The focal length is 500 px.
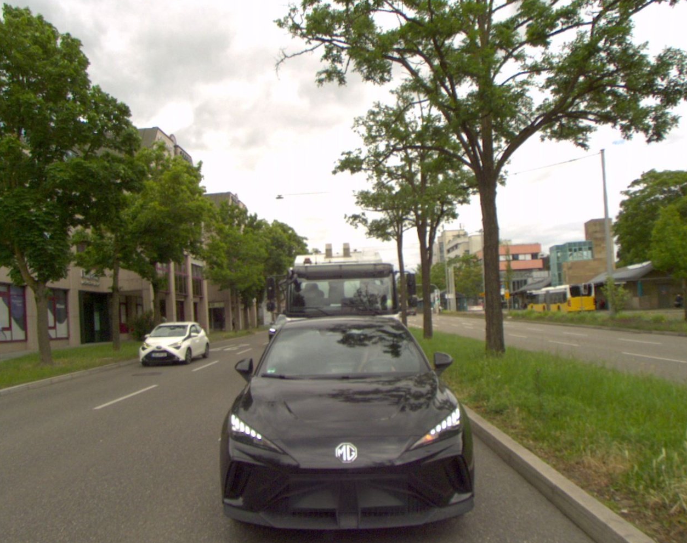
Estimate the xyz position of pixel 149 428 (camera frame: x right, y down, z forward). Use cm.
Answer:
(-305, 247, 754)

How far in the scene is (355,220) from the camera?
2186 centimetres

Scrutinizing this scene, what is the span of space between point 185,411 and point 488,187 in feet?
27.8

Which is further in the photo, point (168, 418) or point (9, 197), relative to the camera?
point (9, 197)

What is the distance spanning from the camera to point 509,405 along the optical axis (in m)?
6.92

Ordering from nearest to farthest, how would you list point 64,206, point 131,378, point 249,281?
point 131,378, point 64,206, point 249,281

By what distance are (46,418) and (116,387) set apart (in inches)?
153

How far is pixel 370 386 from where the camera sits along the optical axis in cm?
507

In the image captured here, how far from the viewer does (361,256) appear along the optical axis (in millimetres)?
12508

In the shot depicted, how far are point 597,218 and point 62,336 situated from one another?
208 feet

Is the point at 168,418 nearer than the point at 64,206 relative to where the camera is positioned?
Yes

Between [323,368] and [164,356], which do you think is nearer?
[323,368]

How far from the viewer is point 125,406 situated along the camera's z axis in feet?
31.1

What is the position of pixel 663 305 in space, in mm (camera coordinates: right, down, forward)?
(31167, 3485, 49602)

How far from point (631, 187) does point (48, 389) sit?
163 ft

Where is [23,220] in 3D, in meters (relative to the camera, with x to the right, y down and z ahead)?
(-9.58, -1.49, 14.82)

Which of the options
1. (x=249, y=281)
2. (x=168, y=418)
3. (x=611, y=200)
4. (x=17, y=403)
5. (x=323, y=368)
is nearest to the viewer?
(x=323, y=368)

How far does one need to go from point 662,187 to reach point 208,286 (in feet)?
131

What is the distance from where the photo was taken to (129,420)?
8.12 meters

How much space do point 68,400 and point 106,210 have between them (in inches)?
333

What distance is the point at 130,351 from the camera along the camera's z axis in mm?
20856

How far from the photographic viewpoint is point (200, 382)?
12753 mm

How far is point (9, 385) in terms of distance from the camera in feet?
38.9
